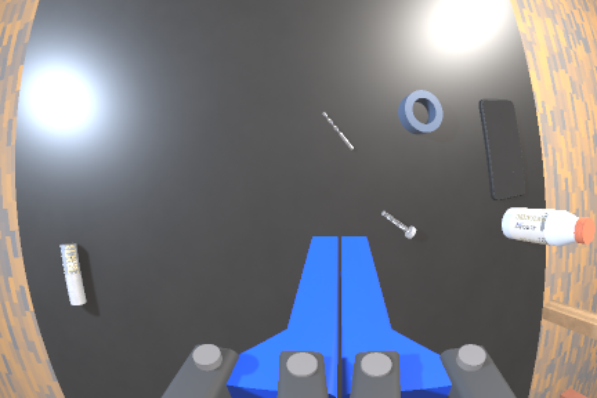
Compared with the jaws, is the bottle on the left or the right? Tell me briefly.
Hmm, right.

From the fingertips, how far forward (along the gripper axis) is the bolt? Measure in inches. Tell me briefly.
Around 9.5 inches to go.

how far is the battery in front of gripper along the direction its pointing
Measure in inches. Tell me briefly.
Roughly 5.0 inches ahead of the tips.

How far laterally do the gripper fingers have to travel to be aligned with the roll of tape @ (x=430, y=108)? Measure in inches. Tell me briefly.
Probably 4.4 inches to the right.

pointing at the battery: required horizontal and vertical move
Measure in inches. Tell me briefly.
Adjust 11.6 inches to the left and 5.0 inches down.

